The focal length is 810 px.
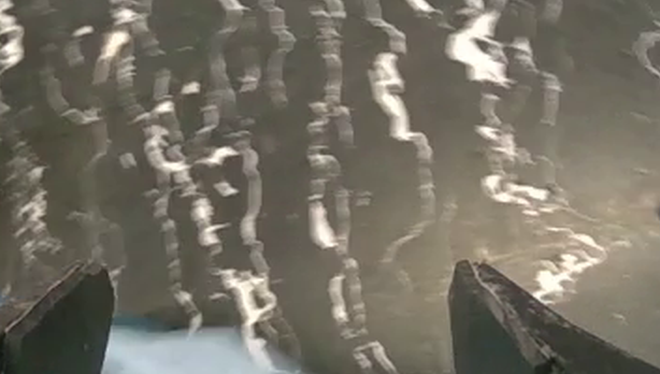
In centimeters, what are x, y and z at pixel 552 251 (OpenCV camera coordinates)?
(11.6, 3.4, 42.4)

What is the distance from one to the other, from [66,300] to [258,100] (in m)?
0.365

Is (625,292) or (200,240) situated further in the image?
(200,240)

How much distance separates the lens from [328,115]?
47.2 centimetres

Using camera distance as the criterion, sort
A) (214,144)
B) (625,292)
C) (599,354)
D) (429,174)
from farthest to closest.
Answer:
1. (214,144)
2. (429,174)
3. (625,292)
4. (599,354)

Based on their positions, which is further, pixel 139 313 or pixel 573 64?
pixel 139 313

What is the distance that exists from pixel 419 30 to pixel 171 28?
15.9 cm

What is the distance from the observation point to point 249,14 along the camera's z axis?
0.496m

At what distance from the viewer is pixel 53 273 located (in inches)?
19.85

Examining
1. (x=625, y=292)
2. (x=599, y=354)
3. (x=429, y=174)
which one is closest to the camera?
(x=599, y=354)

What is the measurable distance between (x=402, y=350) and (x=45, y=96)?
11.18 inches

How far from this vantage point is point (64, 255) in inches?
19.85

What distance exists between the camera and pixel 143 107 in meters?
0.506

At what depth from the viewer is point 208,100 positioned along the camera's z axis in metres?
0.494

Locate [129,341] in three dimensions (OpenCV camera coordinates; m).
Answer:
(-0.056, 0.043, 0.227)

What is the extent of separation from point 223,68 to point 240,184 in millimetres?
74

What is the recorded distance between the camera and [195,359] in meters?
0.218

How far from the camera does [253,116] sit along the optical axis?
0.484 meters

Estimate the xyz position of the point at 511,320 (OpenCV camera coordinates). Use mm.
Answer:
(25, 18, 112)

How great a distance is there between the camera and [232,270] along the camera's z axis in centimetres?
47.2

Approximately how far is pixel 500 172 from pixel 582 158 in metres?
0.043

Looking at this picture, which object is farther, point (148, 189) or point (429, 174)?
point (148, 189)

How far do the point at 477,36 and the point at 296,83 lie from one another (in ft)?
0.355
